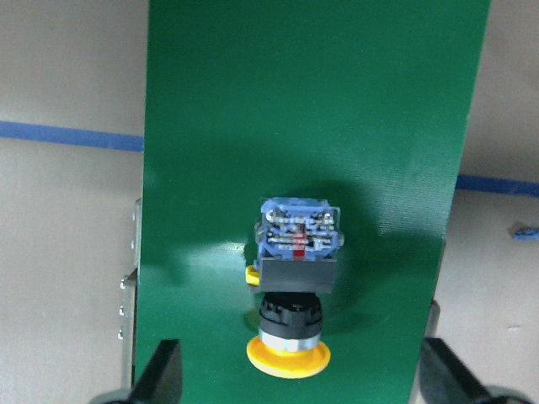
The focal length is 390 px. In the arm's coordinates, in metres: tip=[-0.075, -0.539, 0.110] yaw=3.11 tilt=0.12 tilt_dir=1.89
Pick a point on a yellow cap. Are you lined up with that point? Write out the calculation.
Yellow cap: pixel (280, 364)
Spot straight below the gripper: (299, 331)
Gap right in the image ≈ -0.008 m
Gap up in the image ≈ -0.016 m
Image right, in the arm's axes = (cos(yaw), sin(yaw)) = (cos(3.11), sin(3.11)) = (-1.000, 0.032)
Image up, in the arm's axes = (-sin(yaw), cos(yaw)) = (-0.032, -1.000)
Move = gap right * image right + gap up * image up = -0.008 * (-1.000, 0.032) + (-0.016) * (-0.032, -1.000) = (0.009, 0.016) m
Target = tip + move = (-0.075, -0.539) + (0.009, 0.016) = (-0.066, -0.523) m
Distance to move = sqrt(0.009^2 + 0.016^2) = 0.018 m
Lined up (within 0.02 m)? 0.018 < 0.02, so yes
